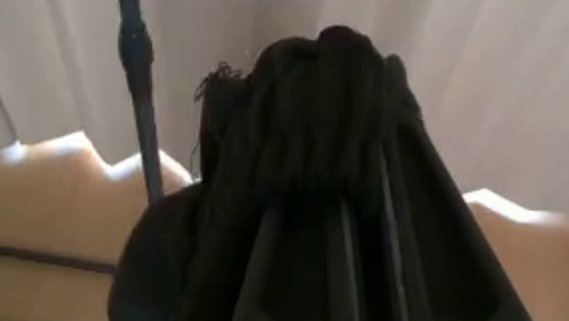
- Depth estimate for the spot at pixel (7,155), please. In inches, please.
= 60.0
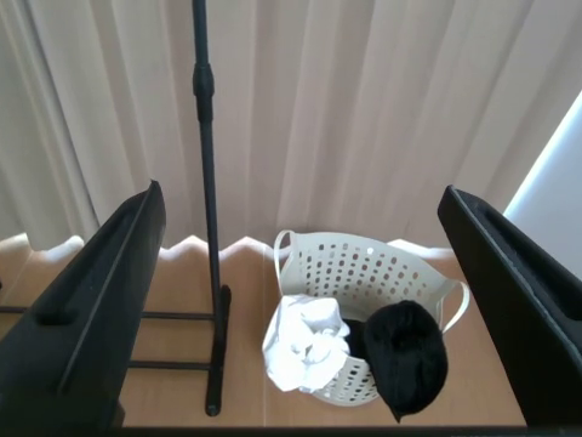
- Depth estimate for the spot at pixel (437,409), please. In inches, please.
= 44.0
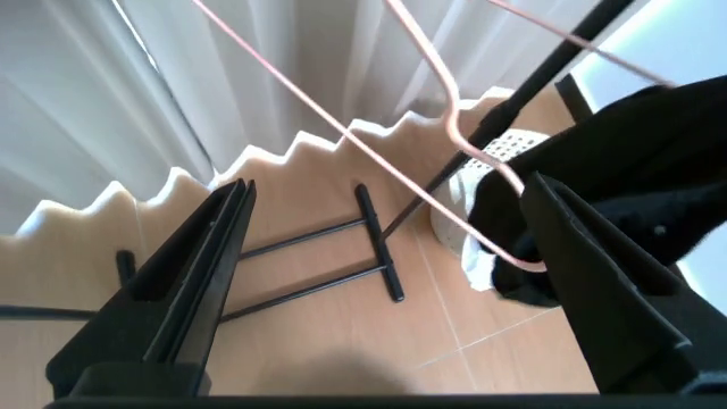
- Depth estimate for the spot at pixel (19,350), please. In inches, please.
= 39.6
